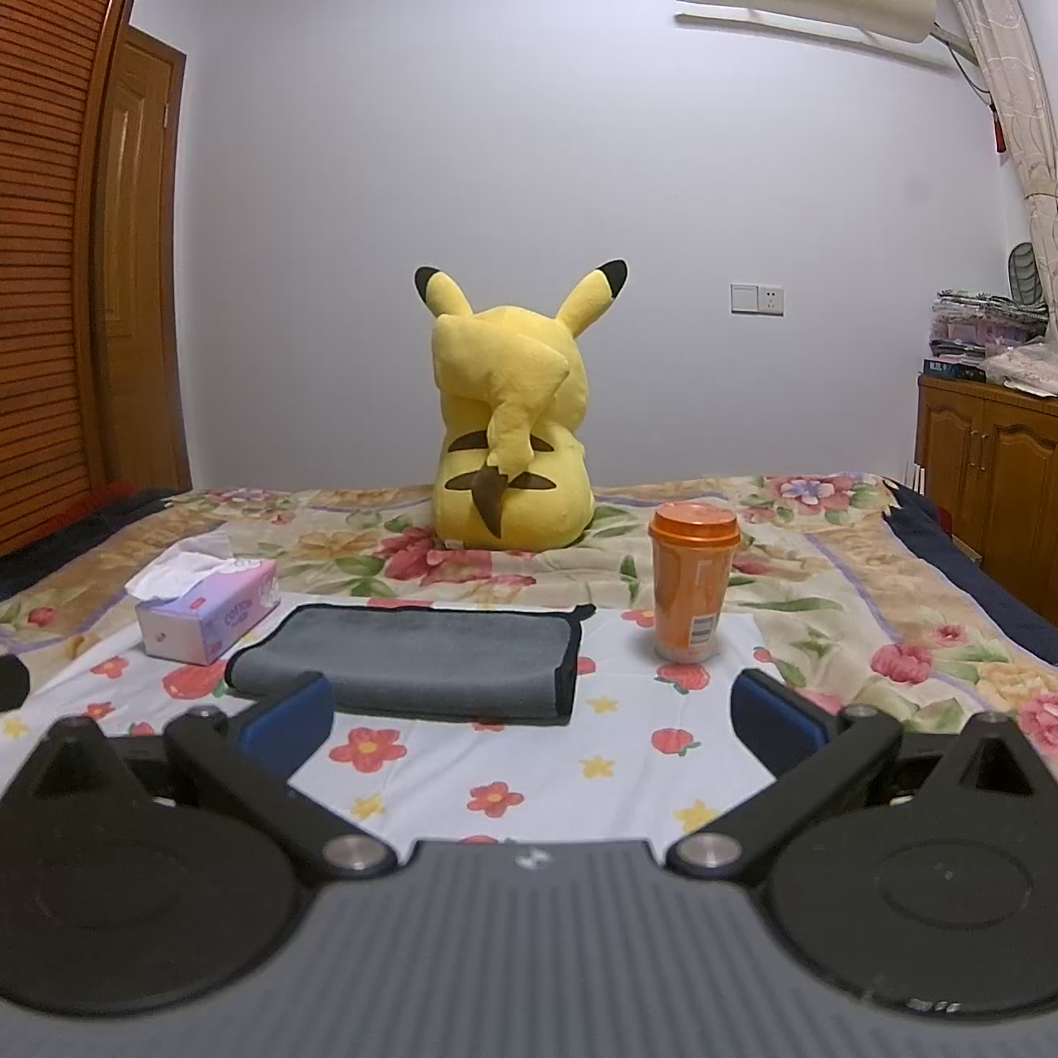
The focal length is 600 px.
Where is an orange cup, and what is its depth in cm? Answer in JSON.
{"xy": [697, 538], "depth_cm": 49.9}
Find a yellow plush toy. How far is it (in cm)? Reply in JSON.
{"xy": [512, 487], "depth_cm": 84.1}
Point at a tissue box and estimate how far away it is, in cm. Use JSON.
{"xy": [208, 618], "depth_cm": 51.7}
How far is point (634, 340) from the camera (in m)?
1.777
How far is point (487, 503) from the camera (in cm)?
82.9
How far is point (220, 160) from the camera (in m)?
1.639
